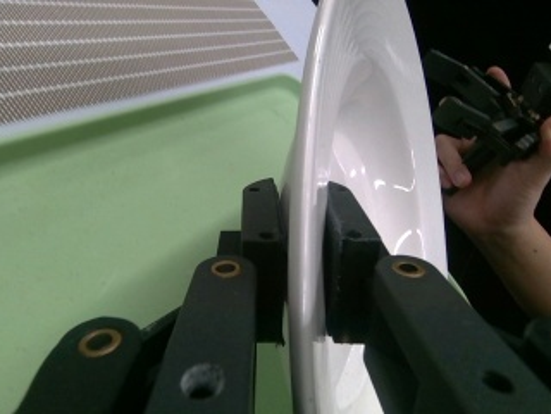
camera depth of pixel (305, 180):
3.1 in
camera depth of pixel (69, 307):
5.1 in
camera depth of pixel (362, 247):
3.2 in
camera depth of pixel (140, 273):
6.0 in
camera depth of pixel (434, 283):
2.8 in
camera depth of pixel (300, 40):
15.9 in
